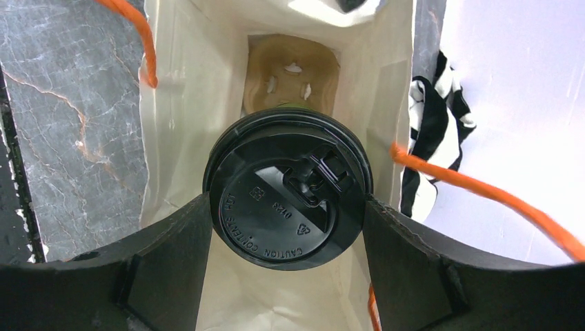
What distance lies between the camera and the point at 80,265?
6.2 cm

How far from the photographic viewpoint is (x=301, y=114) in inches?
5.54

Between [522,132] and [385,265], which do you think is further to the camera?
[522,132]

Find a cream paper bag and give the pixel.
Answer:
[179, 103]

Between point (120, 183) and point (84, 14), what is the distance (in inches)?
6.42

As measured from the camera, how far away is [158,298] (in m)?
0.084

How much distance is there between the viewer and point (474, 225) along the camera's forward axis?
66.7 centimetres

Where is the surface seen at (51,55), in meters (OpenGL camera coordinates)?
(-0.209, 0.097, -0.258)

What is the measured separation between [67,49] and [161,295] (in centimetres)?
27.9

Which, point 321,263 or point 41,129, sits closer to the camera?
point 321,263

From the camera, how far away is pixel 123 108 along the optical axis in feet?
0.991

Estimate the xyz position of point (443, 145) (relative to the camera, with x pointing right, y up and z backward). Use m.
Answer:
(0.285, 0.039, -0.556)

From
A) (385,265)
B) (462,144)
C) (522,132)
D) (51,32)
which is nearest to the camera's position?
(385,265)

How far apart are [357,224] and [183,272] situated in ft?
0.277

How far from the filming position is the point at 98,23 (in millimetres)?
272

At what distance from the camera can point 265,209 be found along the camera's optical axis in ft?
0.489

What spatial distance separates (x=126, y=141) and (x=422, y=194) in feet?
1.860

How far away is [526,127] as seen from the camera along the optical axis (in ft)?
1.866

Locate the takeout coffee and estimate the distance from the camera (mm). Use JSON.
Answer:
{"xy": [286, 189], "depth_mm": 145}
